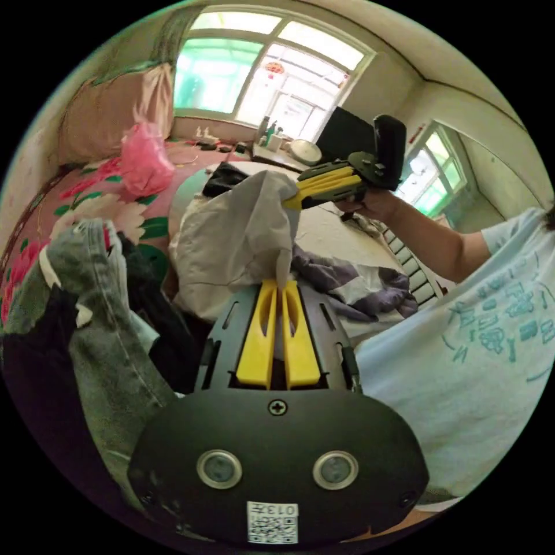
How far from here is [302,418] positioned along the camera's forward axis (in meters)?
0.04

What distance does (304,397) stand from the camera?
0.05 meters

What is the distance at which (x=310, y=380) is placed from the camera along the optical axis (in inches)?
2.37

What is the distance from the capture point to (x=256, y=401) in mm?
47

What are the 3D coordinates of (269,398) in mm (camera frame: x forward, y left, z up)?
(48, 4, -41)

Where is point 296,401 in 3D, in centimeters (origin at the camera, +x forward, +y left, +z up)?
(4.7, -0.6, -4.1)

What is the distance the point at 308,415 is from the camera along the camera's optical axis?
4.3 centimetres

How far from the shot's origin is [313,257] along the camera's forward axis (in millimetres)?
484

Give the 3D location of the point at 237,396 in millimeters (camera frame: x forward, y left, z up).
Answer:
(48, 15, -41)

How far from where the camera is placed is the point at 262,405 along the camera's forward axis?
4.6 centimetres

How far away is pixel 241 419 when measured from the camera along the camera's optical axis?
41 mm

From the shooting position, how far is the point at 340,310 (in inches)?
16.93
